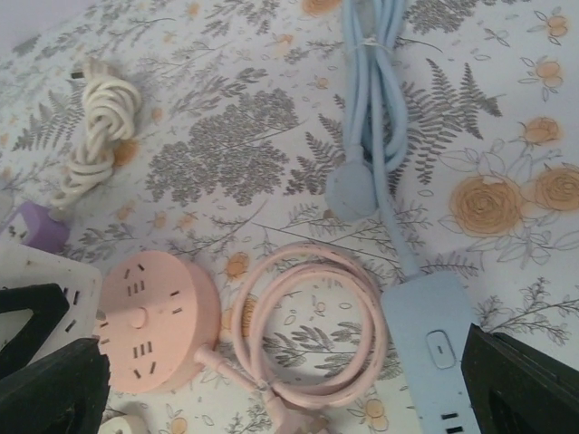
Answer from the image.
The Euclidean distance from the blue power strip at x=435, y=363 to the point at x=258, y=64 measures 28 cm.
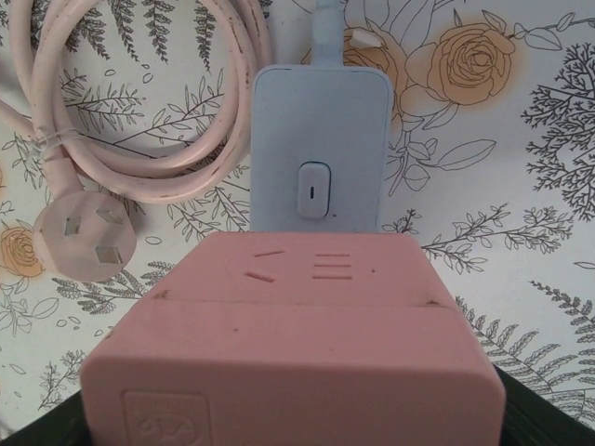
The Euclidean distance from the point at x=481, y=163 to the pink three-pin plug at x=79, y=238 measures 15 cm.
